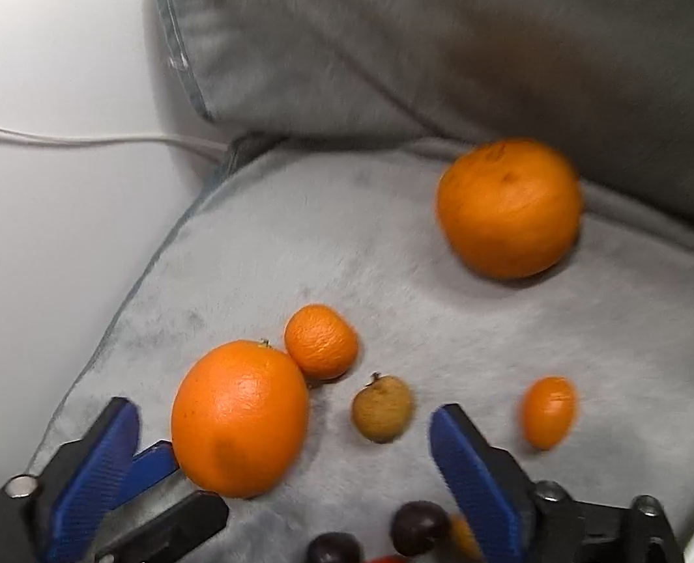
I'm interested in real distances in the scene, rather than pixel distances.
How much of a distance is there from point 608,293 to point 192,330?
254mm

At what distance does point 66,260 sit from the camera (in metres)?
0.259

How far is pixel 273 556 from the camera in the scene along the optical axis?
0.528ft

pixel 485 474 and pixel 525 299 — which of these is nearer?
pixel 485 474

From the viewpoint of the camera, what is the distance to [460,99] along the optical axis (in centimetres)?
20.6

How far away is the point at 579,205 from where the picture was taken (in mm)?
164

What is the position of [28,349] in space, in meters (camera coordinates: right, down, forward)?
(-0.254, 0.054, 0.247)

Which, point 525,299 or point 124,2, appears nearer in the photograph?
point 525,299

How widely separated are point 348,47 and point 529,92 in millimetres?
111

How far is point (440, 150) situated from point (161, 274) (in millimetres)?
234

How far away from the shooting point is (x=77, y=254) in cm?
26.7

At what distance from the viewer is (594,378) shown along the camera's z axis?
154 millimetres

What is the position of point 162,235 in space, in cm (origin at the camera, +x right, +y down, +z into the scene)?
(-16.2, -4.2, 32.8)

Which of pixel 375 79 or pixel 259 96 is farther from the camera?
pixel 259 96

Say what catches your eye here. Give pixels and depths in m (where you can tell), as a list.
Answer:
- white cable (17,136)
- grey plush blanket (571,380): 0.158 m

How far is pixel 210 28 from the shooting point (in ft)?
0.755

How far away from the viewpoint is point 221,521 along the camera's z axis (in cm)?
12.6

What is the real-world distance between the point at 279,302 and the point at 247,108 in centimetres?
14.2
